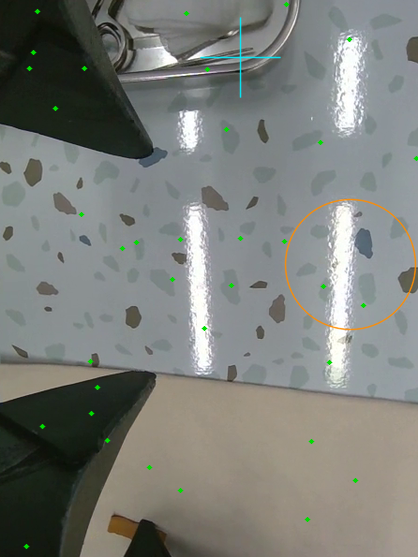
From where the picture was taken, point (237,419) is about 287 mm away.
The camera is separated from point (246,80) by 227 mm.
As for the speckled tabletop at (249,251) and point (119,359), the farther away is point (119,359).
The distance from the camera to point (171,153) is 251 mm.
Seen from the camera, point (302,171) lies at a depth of 233 mm.
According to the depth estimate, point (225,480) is 304 mm from the camera.
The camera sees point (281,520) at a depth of 300 mm.
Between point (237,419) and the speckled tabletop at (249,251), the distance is 135 mm.
